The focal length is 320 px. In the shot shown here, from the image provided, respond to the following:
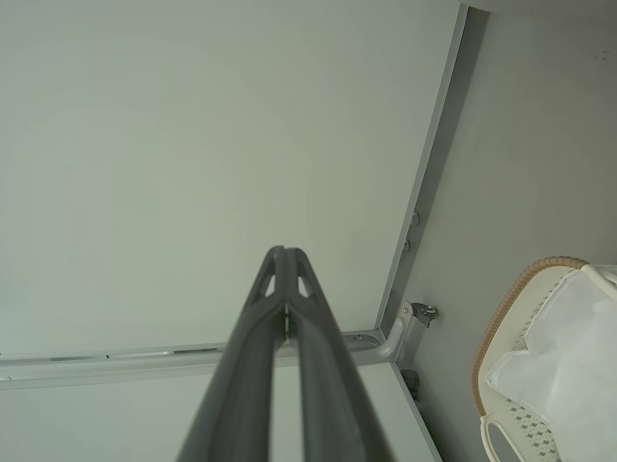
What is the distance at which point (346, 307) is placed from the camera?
0.985 meters

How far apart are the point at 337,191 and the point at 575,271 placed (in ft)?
1.555

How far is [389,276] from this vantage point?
94.4 cm

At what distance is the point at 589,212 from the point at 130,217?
2.767ft

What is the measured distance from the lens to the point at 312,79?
62.6cm

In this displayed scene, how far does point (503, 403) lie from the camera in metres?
0.495

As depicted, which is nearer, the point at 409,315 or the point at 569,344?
the point at 569,344

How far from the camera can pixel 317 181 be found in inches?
29.28

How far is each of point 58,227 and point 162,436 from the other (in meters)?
0.543

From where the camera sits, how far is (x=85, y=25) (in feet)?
1.644

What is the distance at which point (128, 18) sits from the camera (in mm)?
513

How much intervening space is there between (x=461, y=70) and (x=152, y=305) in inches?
37.18

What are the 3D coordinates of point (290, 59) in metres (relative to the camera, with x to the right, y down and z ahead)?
(-0.034, -0.330, 0.601)

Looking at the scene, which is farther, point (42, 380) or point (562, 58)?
point (42, 380)

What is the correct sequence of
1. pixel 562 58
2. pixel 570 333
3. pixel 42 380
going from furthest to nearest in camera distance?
pixel 42 380 > pixel 562 58 > pixel 570 333

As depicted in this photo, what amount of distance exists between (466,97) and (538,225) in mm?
326

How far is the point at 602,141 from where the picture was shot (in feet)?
1.508

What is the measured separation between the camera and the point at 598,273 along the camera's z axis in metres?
0.327

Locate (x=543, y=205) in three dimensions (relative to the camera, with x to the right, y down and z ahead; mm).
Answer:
(386, -43, 554)

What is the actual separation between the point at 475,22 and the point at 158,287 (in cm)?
94.3

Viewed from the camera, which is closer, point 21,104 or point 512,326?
point 512,326

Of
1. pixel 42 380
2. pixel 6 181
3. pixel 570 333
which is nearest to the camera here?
pixel 570 333

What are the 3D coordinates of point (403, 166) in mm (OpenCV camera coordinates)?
(218, -150, 758)
